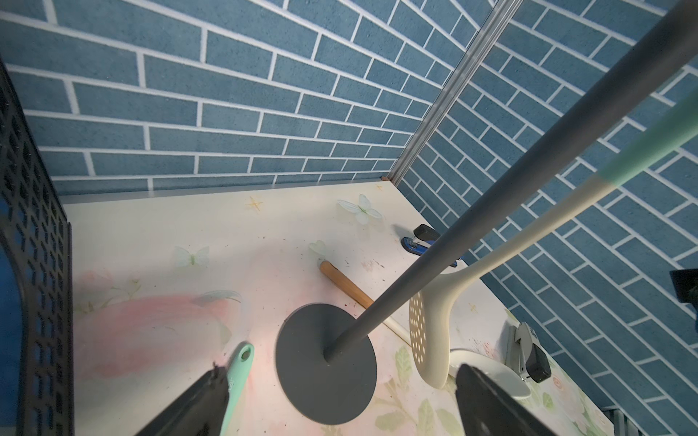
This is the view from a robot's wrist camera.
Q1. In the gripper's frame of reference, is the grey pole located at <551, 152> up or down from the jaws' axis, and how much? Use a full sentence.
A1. The TCP, moving up or down in the tool frame to center on the grey pole located at <551, 152>, needs to go 2.7 inches up.

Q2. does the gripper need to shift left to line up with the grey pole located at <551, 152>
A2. No

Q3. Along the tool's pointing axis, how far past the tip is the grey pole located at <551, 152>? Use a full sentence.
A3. Depth-wise, along the approach, the grey pole located at <551, 152> lies in front of the fingers by 2.4 inches.

